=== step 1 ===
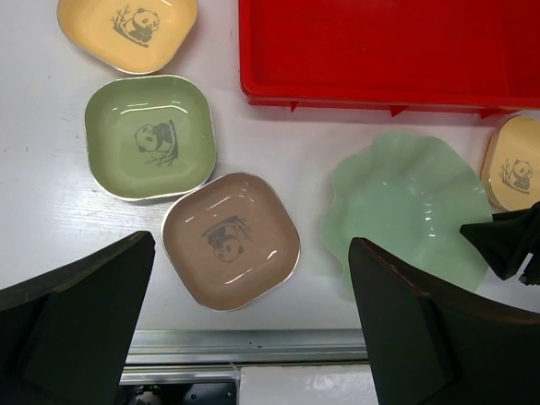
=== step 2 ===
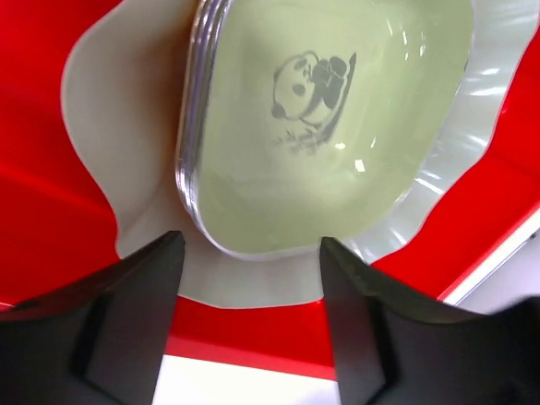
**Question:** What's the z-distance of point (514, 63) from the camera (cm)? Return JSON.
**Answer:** {"value_cm": 19.3}

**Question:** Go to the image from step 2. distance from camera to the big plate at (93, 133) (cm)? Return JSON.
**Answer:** {"value_cm": 11.5}

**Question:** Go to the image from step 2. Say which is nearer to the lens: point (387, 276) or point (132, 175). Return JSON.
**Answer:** {"value": "point (387, 276)"}

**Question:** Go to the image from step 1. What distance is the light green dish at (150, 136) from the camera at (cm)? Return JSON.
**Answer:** {"value_cm": 44.3}

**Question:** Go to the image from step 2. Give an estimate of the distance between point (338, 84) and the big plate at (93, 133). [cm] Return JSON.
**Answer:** {"value_cm": 12.3}

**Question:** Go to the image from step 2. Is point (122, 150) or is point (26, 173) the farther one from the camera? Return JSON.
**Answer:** {"value": "point (26, 173)"}

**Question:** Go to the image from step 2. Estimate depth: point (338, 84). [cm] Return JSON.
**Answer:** {"value_cm": 18.7}

